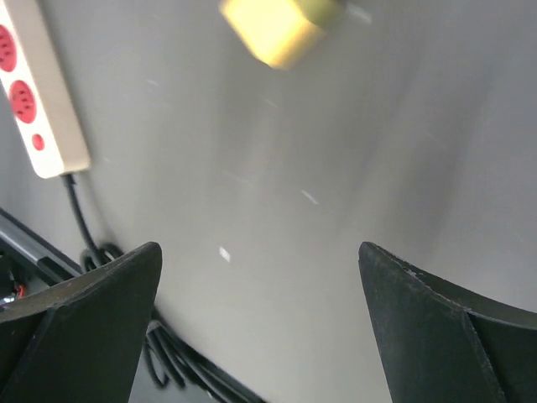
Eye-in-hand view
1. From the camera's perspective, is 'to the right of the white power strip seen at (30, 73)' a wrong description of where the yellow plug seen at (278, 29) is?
No
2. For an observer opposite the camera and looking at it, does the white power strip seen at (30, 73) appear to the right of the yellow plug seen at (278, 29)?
Yes
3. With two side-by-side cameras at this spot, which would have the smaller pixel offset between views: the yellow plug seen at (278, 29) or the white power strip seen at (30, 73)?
The white power strip
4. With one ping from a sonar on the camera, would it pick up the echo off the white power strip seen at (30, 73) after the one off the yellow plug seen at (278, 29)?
Yes
